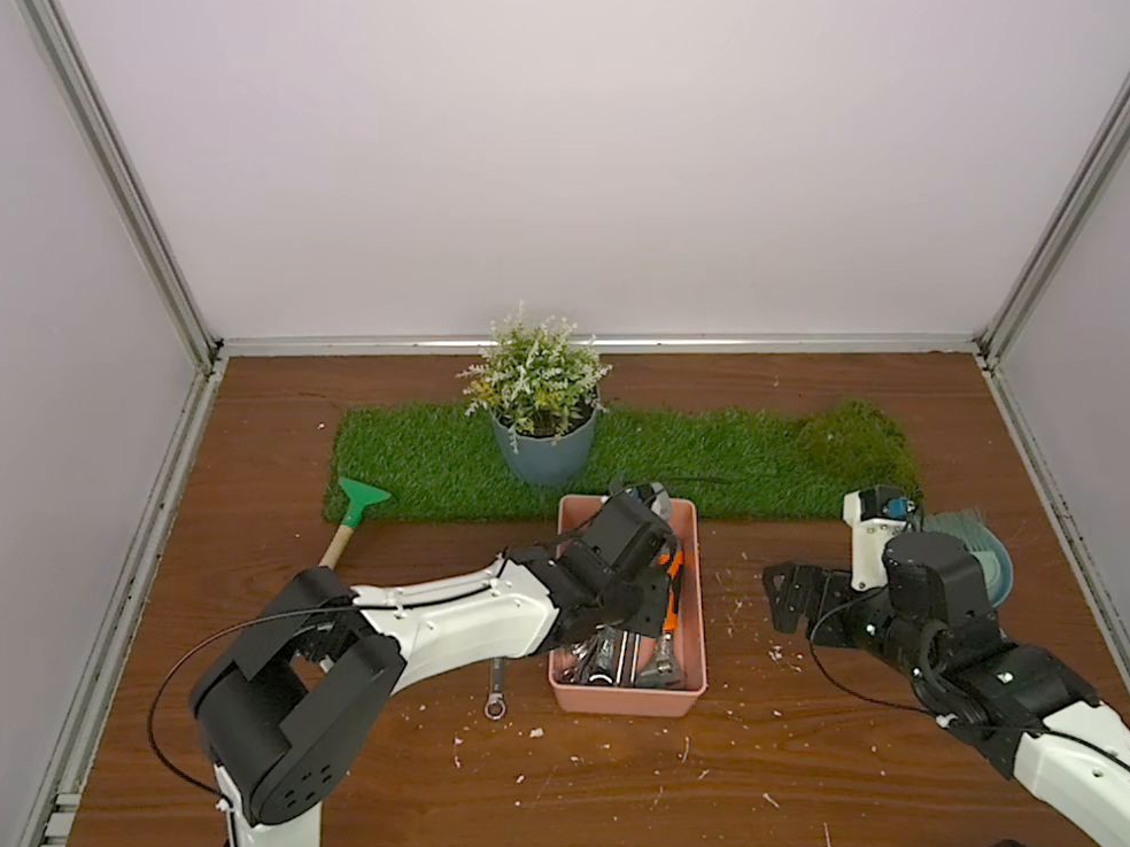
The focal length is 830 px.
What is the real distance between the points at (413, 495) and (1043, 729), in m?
0.722
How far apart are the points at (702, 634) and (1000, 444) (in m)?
0.558
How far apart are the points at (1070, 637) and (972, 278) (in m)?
0.499
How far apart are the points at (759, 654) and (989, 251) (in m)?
0.633
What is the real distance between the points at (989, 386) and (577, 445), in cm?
66.0
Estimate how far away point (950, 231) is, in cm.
110.5
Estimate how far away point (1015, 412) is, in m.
1.214
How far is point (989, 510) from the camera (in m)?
1.022
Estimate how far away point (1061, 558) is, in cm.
100.9
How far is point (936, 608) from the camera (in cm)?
60.7
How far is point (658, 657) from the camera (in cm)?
90.7
